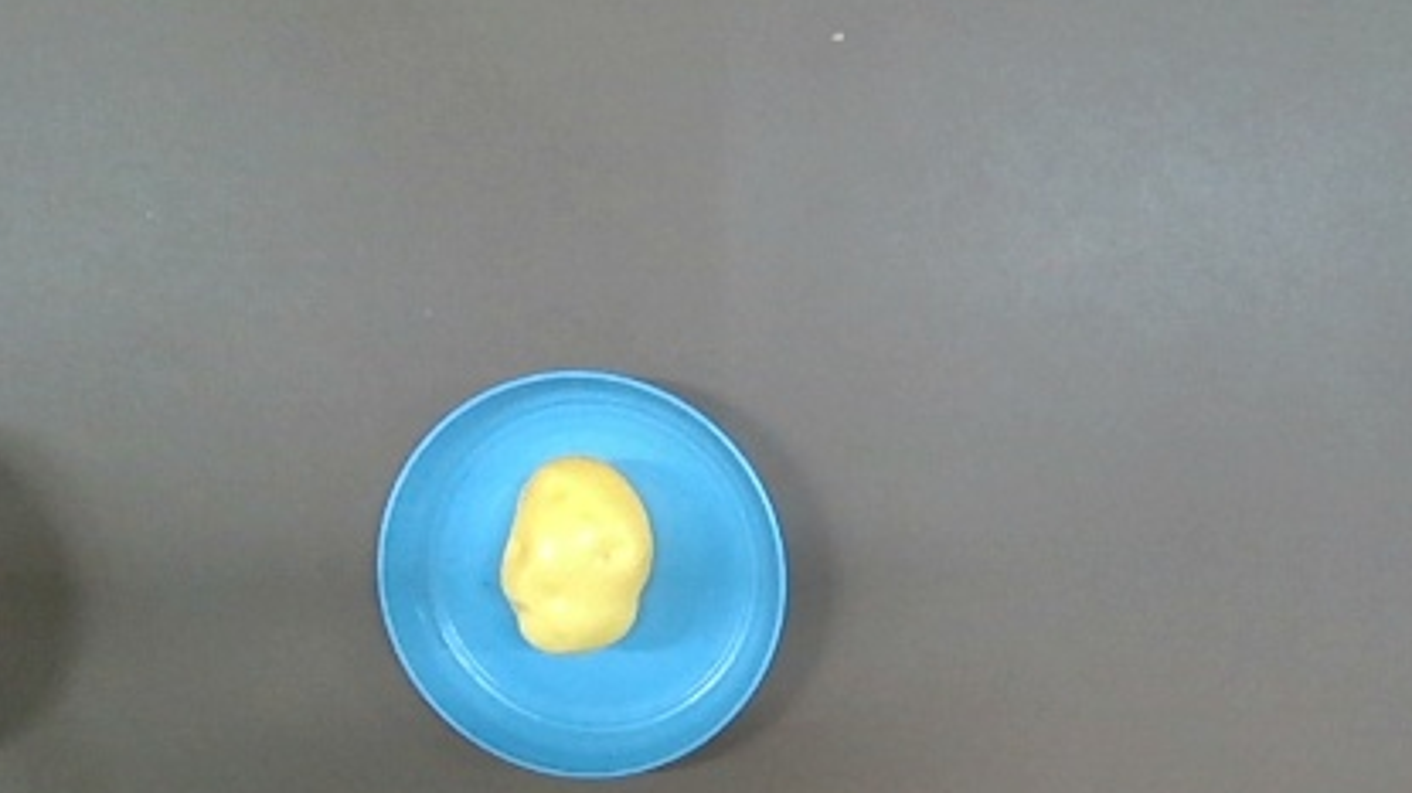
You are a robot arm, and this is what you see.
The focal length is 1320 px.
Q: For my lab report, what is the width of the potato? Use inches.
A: Approx. 2.6 in
